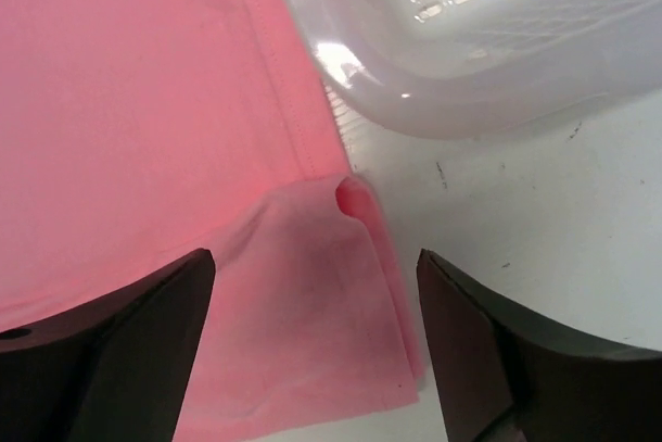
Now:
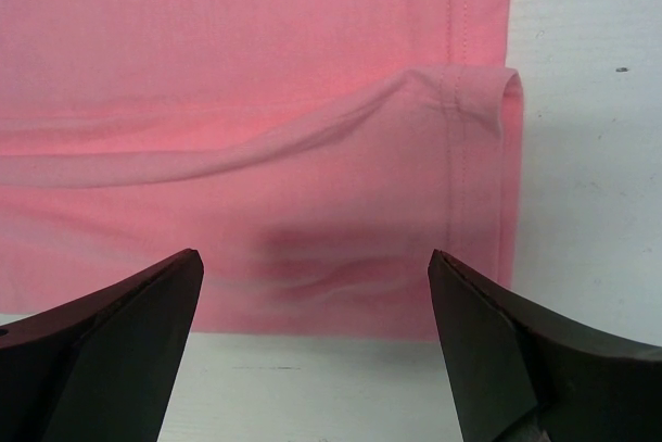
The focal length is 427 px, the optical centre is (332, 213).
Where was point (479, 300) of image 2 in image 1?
on the gripper
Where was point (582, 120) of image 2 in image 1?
hidden
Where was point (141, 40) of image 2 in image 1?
hidden
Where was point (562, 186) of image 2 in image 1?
hidden
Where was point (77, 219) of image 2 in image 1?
out of view
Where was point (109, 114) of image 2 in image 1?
out of view
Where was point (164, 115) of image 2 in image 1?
hidden
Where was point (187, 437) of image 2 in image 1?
out of view
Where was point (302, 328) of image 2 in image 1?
out of view
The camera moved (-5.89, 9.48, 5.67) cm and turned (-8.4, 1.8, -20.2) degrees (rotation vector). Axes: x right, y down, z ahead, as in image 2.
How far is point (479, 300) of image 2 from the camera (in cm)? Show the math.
Same point in image 1: it moves with the camera, so can't triangulate
Depth ≈ 10.1 cm
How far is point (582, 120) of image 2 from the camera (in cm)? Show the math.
Same point in image 1: hidden, so can't triangulate
Depth ≈ 17.4 cm
